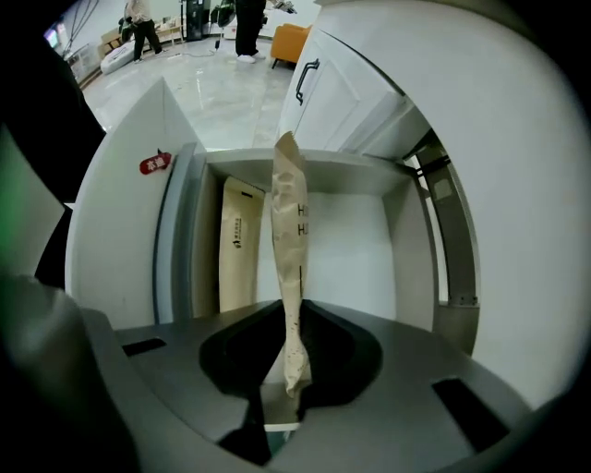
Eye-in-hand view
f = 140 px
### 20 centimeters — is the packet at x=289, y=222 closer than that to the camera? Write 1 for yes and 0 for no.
1

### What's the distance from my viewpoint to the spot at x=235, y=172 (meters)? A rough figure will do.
0.13 meters.

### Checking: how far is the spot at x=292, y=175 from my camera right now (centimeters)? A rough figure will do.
11 centimeters.

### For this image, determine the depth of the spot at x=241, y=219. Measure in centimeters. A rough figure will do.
15 centimeters.

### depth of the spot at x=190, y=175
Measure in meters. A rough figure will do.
0.10 meters.

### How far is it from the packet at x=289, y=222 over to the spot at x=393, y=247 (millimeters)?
142 millimeters.

